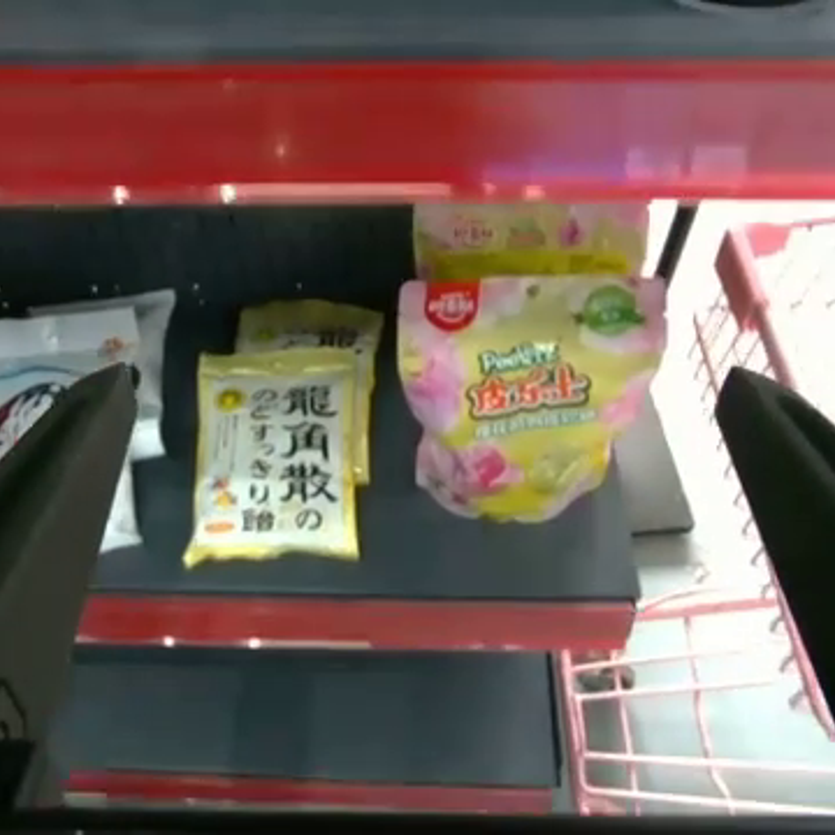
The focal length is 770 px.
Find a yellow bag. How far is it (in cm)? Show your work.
Position in the image: (277, 395)
Edge pixels: (199, 458), (354, 456)
Apparent span = sqrt((354 - 199)^2 + (458 - 456)^2) = 155 px
Actual span: about 12.3 cm
Depth = focal length * actual span / apparent span = 770 * 12.3 / 155 = 61.1 cm
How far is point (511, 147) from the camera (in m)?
0.229
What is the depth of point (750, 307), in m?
0.446
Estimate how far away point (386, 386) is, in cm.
66.9
